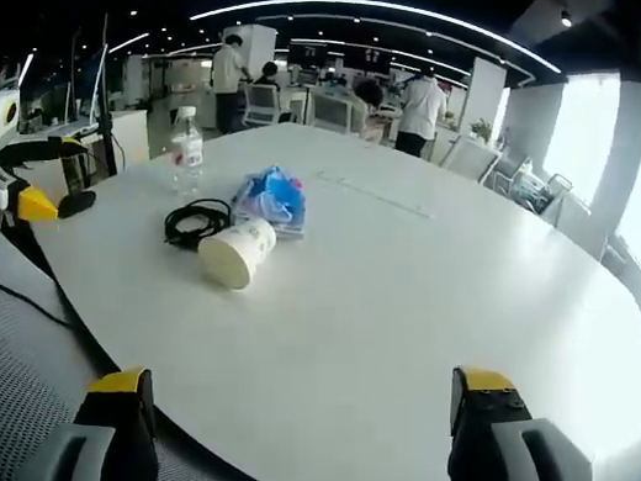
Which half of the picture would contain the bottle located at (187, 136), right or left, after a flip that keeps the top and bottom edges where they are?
Right.

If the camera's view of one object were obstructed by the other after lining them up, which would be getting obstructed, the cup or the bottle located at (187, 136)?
The bottle.

